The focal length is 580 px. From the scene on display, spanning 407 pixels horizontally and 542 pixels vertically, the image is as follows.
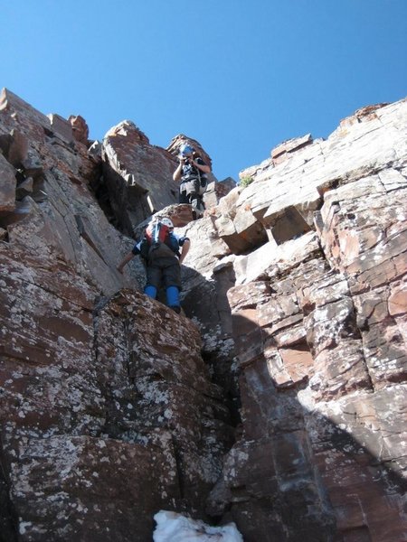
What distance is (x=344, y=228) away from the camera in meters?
6.16

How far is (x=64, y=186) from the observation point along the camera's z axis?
11.2m

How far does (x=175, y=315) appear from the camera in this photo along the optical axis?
7410 millimetres

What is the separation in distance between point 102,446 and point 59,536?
849 millimetres

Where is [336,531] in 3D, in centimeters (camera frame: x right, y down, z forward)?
(109, 212, 469)

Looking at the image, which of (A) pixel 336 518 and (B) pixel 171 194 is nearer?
(A) pixel 336 518

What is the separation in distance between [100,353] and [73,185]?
673 cm

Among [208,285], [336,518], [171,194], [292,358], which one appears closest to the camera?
[336,518]

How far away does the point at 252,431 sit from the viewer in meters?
5.82

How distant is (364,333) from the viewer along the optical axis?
209 inches

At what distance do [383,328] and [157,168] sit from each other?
41.8 feet

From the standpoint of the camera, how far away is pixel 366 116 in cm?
910

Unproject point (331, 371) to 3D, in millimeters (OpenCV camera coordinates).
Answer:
(1171, 923, 5277)

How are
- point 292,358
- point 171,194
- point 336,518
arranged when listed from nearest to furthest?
point 336,518 → point 292,358 → point 171,194

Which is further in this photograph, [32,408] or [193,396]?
[193,396]

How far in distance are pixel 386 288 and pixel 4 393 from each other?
11.6 ft

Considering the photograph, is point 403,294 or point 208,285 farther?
point 208,285

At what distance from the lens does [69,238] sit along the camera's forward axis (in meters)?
7.95

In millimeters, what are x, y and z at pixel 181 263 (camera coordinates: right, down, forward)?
(-376, -130, 9789)

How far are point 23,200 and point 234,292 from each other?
116 inches

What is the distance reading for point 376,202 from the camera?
245 inches

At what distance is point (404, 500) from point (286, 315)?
7.81ft

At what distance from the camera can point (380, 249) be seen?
5680 millimetres
